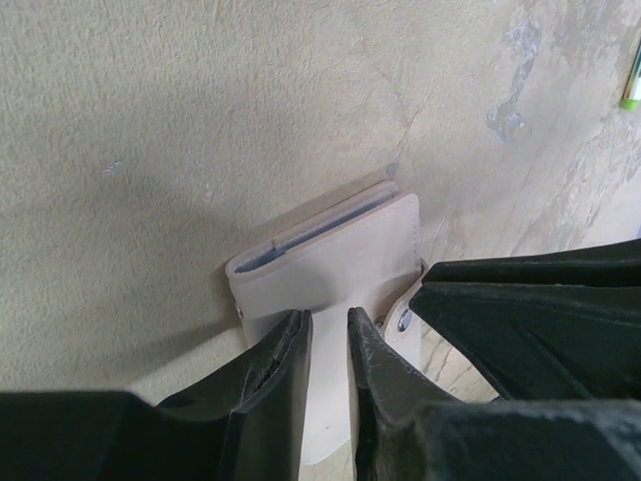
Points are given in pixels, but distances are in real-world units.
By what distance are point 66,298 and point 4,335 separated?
1.5cm

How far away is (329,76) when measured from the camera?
137mm

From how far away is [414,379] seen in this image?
83 millimetres

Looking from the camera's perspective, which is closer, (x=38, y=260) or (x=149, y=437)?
(x=149, y=437)

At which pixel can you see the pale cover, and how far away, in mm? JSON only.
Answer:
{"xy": [330, 256], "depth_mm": 149}

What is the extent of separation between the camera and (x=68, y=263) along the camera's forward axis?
110 mm

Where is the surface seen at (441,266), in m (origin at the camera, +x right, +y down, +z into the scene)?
(0.046, 0.010, 0.162)

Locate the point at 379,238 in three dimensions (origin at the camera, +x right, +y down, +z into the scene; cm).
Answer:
(2.2, -0.1, 15.9)

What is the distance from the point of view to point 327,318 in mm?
159

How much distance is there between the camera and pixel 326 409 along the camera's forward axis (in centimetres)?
18.0

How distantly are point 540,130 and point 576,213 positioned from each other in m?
0.121

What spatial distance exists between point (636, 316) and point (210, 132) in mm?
125

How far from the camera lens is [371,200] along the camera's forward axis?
16.7 centimetres

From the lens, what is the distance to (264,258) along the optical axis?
0.143m

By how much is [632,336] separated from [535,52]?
0.151 meters

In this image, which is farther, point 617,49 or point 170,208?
point 617,49

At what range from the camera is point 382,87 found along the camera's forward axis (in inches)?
5.99

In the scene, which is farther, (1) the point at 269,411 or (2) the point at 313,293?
(2) the point at 313,293
